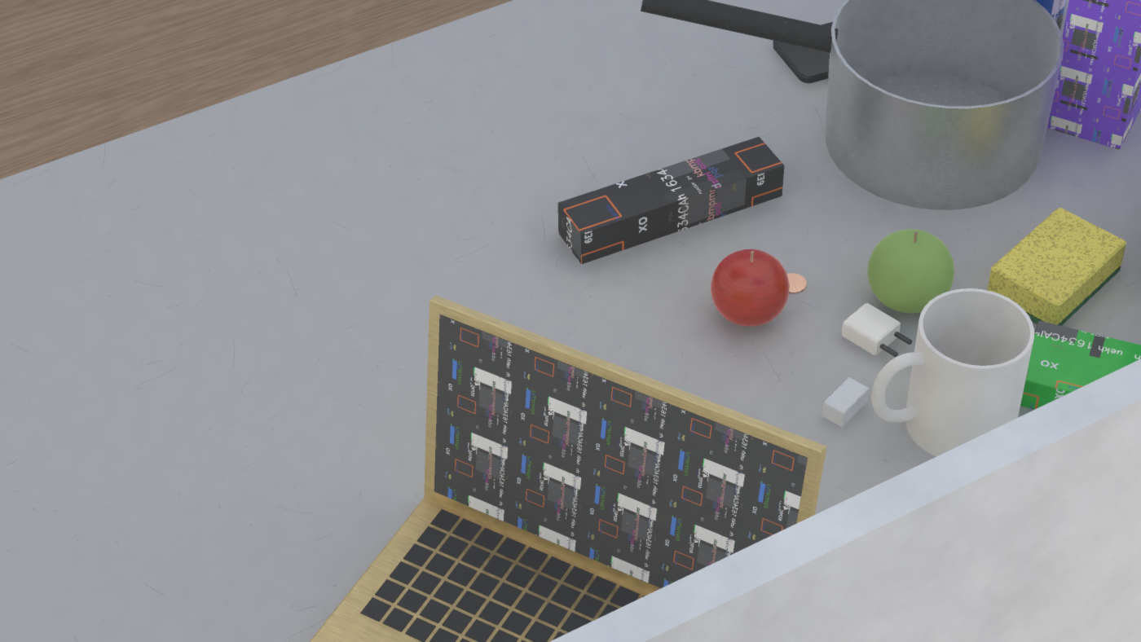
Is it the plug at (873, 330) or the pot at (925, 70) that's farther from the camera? the pot
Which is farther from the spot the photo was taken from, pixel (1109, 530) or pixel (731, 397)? pixel (731, 397)
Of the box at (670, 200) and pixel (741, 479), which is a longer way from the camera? the box at (670, 200)
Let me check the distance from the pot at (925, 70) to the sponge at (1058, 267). 0.31 m
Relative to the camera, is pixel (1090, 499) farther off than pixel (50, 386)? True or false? false
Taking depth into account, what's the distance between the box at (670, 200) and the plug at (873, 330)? 0.21 m
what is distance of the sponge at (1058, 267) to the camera 1.70 m
